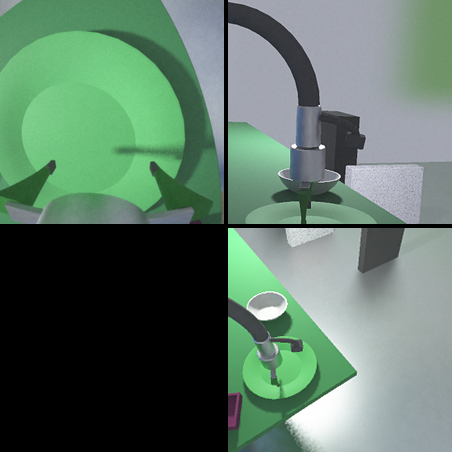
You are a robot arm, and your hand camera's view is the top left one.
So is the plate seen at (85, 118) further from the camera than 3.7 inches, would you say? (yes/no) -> Yes
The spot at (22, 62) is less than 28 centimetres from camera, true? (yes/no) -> Yes
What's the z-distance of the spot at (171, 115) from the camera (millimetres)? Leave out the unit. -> 163
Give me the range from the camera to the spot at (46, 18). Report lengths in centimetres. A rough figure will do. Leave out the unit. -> 17
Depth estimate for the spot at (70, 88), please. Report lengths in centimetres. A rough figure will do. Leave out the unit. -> 18
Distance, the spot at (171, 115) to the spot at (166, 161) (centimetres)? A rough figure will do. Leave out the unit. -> 6
